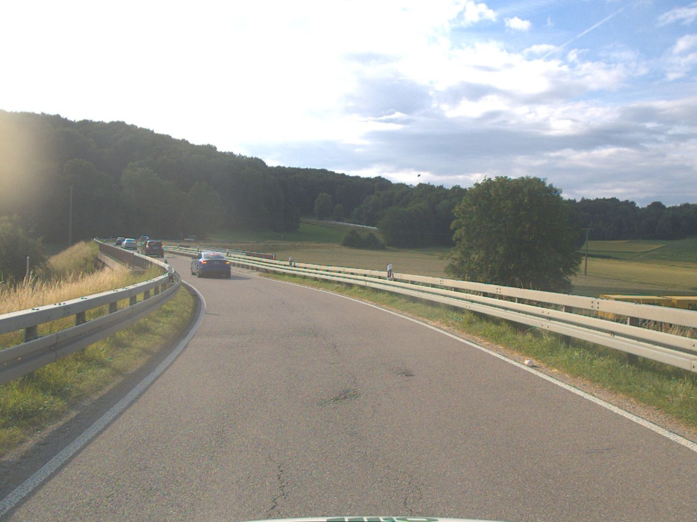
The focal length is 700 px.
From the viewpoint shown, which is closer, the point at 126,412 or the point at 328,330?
the point at 126,412

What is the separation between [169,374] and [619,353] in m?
5.99

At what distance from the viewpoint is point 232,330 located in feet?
48.7

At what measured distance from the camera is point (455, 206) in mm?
55830

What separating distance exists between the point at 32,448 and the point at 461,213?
2020 inches

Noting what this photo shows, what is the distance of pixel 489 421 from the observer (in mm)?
6516

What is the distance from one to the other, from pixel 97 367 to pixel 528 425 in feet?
19.6

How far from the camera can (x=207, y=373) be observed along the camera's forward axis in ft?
31.3

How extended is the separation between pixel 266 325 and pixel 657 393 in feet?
32.3

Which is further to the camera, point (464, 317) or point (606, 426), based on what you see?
point (464, 317)

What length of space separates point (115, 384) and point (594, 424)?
5701 millimetres

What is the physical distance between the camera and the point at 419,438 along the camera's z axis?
595 centimetres

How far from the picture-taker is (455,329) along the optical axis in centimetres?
1454

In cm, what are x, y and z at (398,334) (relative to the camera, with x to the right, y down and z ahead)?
(97, 136, 1362)

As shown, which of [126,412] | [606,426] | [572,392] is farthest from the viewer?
[572,392]

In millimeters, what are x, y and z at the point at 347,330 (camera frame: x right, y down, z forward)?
(-9, 1364, 14445)

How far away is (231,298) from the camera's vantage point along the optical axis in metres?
25.0

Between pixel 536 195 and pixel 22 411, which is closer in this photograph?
pixel 22 411

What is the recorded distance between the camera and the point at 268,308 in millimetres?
20962

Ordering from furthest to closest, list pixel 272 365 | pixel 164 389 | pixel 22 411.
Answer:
1. pixel 272 365
2. pixel 164 389
3. pixel 22 411

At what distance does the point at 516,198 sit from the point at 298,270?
75.0 ft

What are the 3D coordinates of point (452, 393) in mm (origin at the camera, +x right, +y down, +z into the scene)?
(1152, 1405, 7823)

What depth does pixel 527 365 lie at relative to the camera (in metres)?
9.76
